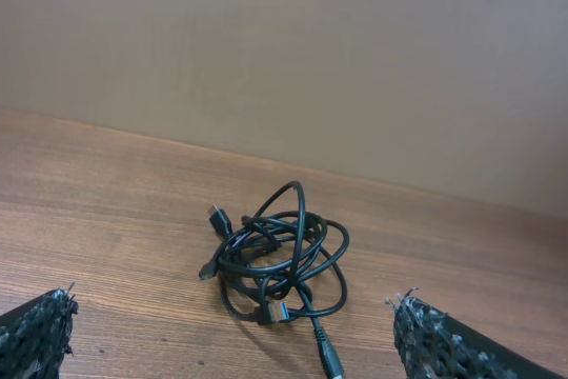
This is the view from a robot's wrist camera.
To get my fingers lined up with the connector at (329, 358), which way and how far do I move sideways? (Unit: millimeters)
Seen from the wrist camera, the connector at (329, 358) is offset from the fingertips by 75 millimeters right.

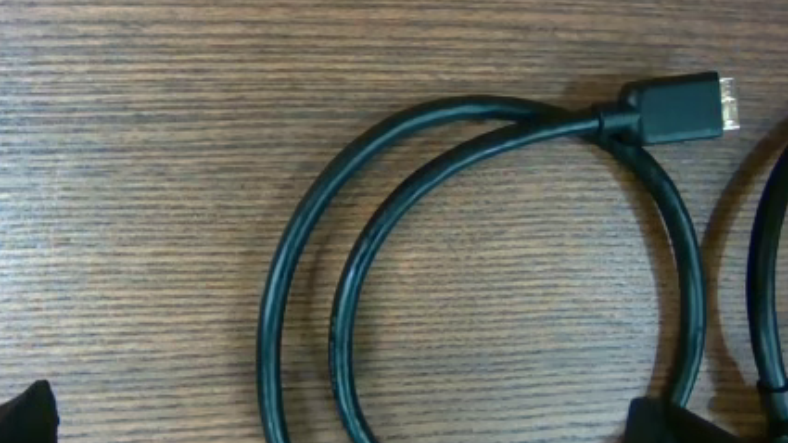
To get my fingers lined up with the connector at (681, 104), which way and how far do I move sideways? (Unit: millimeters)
Seen from the wrist camera, the connector at (681, 104) is offset from the fingertips by 77 millimeters right.

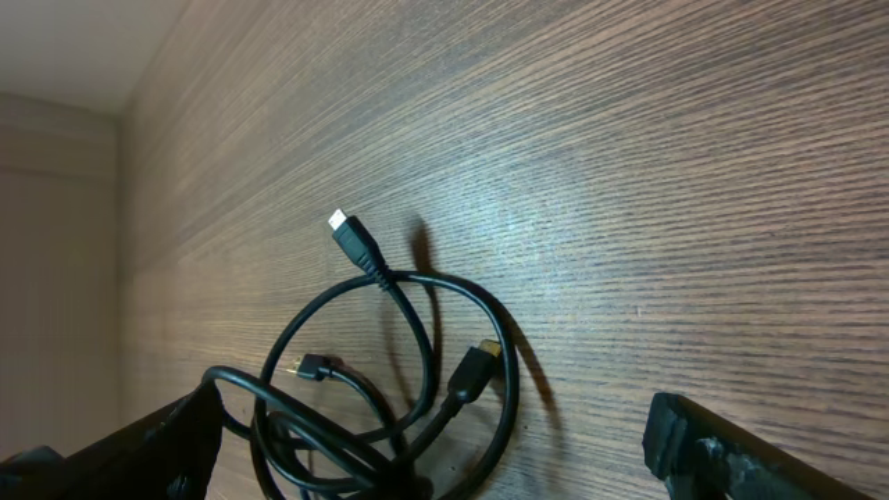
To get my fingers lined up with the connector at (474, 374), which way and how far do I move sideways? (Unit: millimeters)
Seen from the wrist camera, the connector at (474, 374) is offset from the fingertips by 13 millimeters right.

